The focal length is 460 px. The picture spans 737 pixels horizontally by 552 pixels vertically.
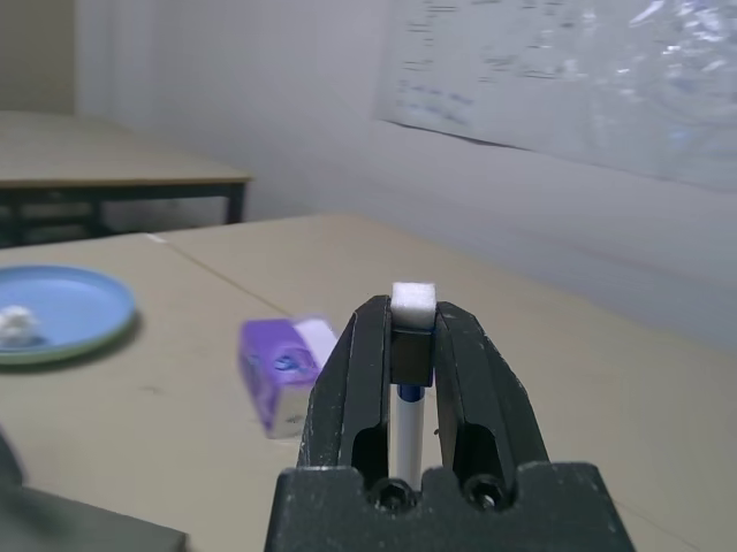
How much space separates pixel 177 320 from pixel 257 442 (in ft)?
0.786

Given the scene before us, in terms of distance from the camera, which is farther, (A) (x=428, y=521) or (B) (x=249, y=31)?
(B) (x=249, y=31)

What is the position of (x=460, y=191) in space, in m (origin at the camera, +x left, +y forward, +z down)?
(-0.324, 1.533, -0.276)

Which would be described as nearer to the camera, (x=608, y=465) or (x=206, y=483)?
(x=206, y=483)

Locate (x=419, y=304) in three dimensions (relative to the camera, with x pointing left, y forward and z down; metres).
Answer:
(-0.014, 0.113, 0.008)

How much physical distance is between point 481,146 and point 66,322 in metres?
1.283

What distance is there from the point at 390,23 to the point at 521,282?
3.549ft

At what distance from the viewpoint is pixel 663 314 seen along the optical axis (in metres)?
1.232

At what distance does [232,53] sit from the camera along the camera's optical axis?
2078mm

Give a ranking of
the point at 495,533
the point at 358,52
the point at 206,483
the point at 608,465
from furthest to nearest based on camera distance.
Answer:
the point at 358,52, the point at 608,465, the point at 206,483, the point at 495,533

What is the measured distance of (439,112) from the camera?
1531 millimetres

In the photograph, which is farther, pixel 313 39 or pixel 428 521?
pixel 313 39

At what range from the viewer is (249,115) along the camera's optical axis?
81.71 inches

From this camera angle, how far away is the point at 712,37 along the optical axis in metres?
1.116

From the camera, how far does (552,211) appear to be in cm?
136.8

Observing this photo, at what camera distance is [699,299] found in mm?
1180

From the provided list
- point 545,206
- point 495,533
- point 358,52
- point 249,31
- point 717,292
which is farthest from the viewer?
point 249,31

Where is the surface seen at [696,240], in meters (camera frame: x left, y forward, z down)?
(-0.866, 1.173, -0.083)

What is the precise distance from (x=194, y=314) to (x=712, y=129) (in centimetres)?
129.1

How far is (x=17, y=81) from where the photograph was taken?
2379 mm

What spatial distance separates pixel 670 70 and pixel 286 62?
54.38 inches

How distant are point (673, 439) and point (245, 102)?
6.691 ft

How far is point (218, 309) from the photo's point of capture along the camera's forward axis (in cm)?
62.9
